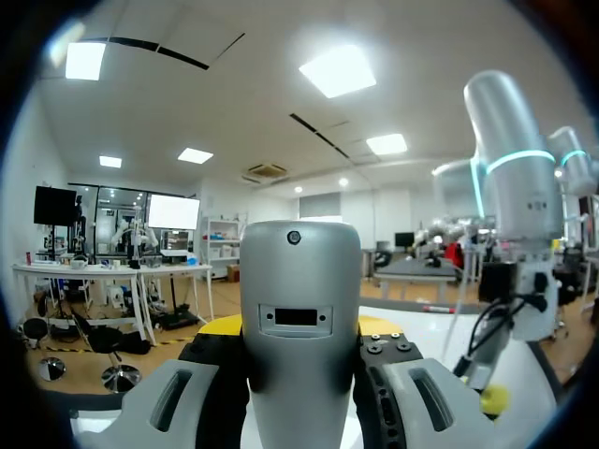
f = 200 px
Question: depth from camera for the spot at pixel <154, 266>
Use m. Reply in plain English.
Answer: About 1.46 m from the camera.

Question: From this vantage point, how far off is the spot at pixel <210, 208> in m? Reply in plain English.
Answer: About 4.62 m.

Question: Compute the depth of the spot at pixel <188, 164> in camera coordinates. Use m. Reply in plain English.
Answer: Somewhere near 3.55 m.

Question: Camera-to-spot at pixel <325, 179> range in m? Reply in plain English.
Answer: 4.75 m or so.

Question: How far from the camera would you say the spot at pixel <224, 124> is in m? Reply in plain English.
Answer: Depth: 2.40 m.

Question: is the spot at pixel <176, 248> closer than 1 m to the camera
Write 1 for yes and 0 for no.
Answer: 0

